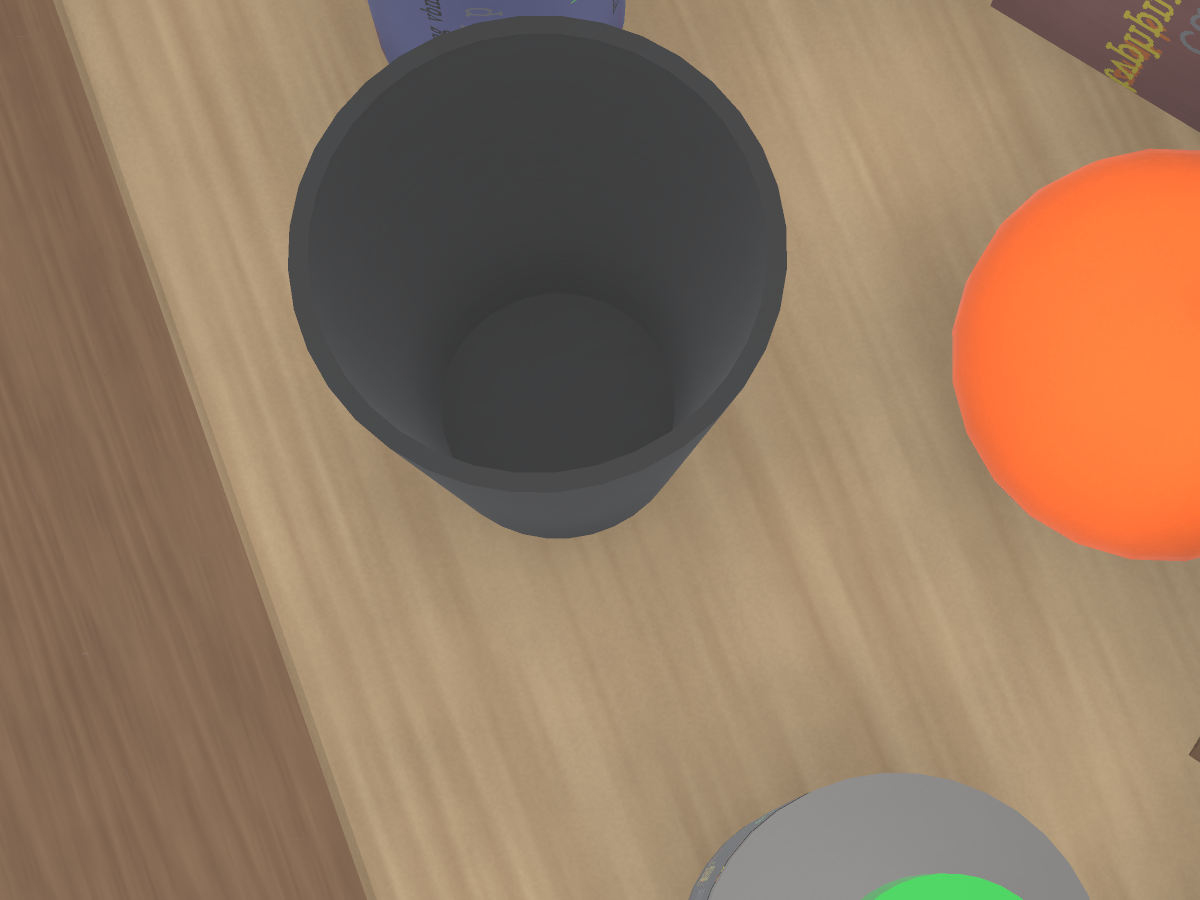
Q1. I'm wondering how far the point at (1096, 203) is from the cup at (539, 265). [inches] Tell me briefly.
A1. Measured in 3D, the distance from the cup at (539, 265) to the point at (1096, 203) is 4.3 inches.

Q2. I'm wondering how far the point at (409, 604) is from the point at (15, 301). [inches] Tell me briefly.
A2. Measured in 3D, the distance from the point at (15, 301) to the point at (409, 604) is 38.0 inches.

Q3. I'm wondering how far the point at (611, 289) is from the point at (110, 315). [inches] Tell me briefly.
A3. Measured in 3D, the distance from the point at (110, 315) to the point at (611, 289) is 37.3 inches.

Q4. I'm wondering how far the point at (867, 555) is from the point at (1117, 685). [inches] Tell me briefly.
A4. Measured in 3D, the distance from the point at (1117, 685) to the point at (867, 555) is 2.2 inches.

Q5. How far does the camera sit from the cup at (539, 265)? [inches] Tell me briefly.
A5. From where the picture was taken, the cup at (539, 265) is about 15.5 inches away.

